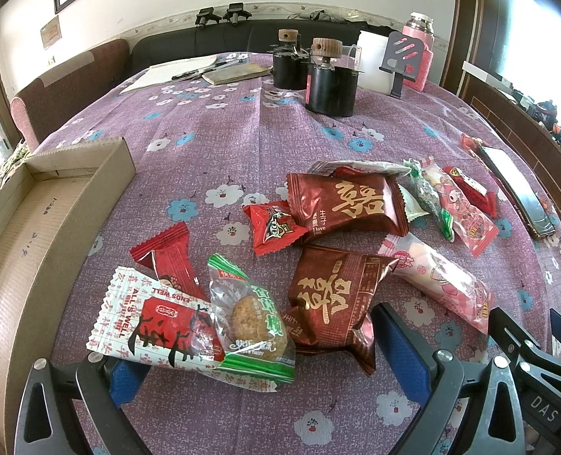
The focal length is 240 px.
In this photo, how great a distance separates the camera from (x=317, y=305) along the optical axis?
9.3cm

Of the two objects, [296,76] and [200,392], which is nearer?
[200,392]

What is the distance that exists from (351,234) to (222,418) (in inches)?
4.90

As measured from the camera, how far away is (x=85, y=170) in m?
0.164

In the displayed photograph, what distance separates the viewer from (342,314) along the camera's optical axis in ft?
0.287

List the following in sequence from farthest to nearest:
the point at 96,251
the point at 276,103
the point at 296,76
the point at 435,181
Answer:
the point at 296,76
the point at 276,103
the point at 435,181
the point at 96,251

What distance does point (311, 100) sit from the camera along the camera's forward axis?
23.5 cm

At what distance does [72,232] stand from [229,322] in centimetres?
11.8

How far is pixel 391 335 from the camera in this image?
8.5cm

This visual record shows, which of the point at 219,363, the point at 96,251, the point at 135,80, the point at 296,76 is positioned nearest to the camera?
the point at 219,363

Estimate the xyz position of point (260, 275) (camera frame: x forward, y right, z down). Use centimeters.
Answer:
(12.4, -1.1, 2.5)

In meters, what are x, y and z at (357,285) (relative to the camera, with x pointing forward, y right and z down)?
(0.096, 0.033, 0.025)

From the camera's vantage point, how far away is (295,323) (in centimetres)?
9.5

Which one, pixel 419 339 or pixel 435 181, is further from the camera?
pixel 435 181

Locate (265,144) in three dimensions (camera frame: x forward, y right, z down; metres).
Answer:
(0.197, -0.013, -0.073)

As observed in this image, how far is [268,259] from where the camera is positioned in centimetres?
13.0

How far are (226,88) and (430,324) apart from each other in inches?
15.00

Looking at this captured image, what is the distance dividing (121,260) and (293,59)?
321 millimetres

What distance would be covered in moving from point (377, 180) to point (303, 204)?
0.177 feet

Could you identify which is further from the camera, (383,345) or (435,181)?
(435,181)

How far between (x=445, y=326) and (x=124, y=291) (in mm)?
163

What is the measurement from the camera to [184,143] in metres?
0.202

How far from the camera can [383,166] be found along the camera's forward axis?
0.481ft
